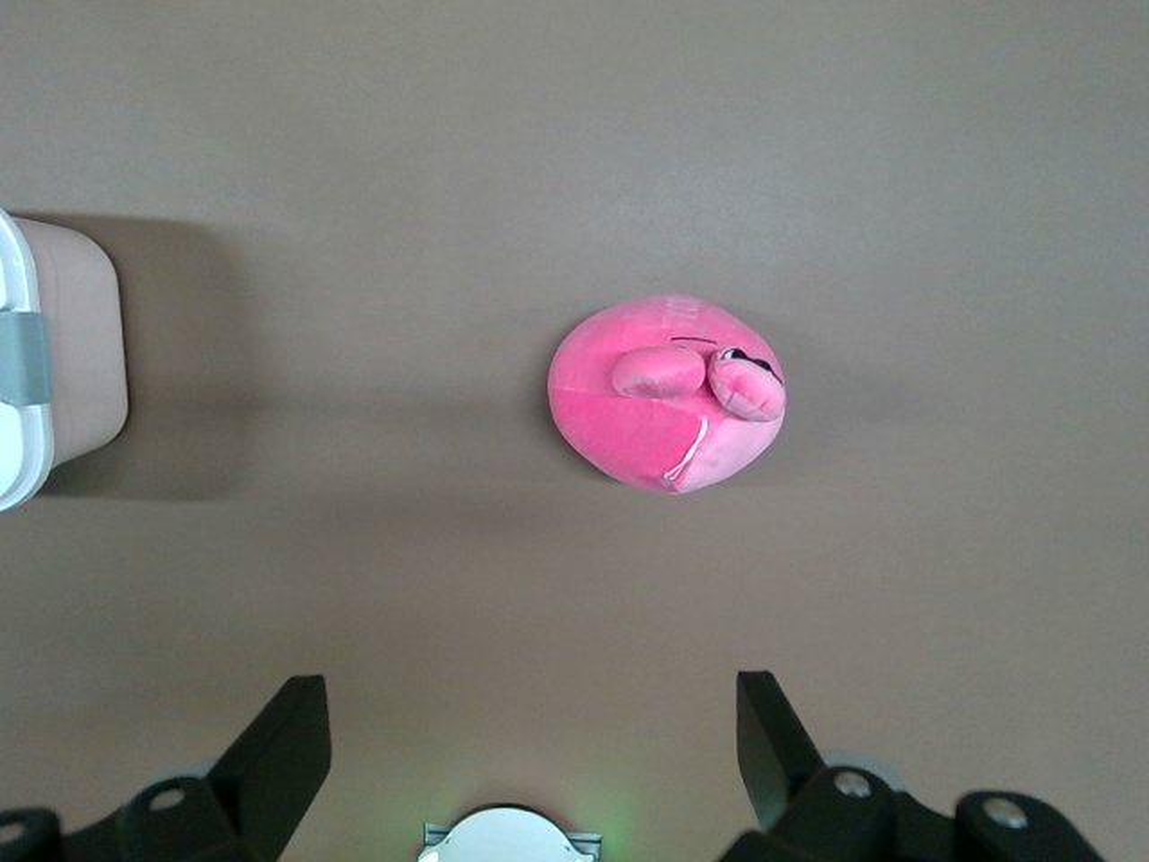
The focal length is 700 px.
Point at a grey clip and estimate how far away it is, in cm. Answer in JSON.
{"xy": [26, 349], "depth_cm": 47.4}
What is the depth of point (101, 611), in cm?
67.8
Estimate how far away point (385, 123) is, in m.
0.582
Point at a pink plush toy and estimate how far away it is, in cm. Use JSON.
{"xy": [668, 390], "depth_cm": 45.0}
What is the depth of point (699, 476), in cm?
51.4
